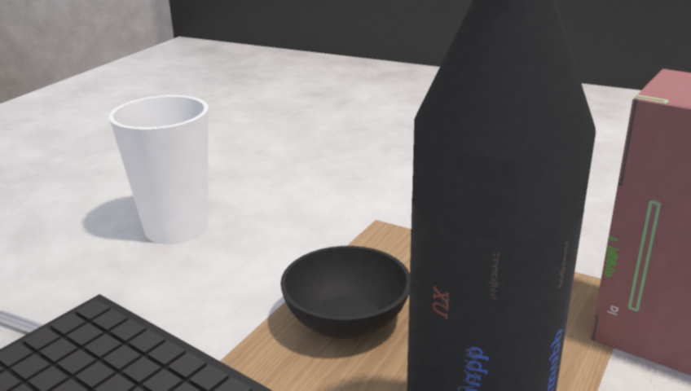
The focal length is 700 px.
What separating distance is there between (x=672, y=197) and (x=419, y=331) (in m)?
0.171

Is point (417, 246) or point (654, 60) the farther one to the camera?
point (654, 60)

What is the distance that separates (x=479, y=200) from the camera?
277mm

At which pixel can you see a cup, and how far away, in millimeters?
(166,164), 539 millimeters

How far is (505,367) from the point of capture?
0.312 metres

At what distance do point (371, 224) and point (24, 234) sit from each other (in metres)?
0.298

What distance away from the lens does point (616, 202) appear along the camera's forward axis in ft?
1.345

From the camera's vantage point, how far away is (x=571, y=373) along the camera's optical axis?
43.0cm

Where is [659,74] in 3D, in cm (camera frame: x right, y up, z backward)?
(18.7, 7.2, -41.7)

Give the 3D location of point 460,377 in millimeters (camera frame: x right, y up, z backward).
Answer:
(53, -83, -320)

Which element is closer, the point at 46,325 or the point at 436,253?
the point at 436,253

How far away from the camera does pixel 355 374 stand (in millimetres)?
433

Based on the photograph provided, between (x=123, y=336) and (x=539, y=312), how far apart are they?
10.64 inches

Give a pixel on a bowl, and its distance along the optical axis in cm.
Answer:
(345,290), 50.2 cm

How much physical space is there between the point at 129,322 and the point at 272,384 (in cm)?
10.7

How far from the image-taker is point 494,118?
0.266m

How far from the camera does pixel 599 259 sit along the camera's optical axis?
546 mm

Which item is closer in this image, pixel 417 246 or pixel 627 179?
pixel 417 246

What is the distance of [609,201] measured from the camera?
631 mm
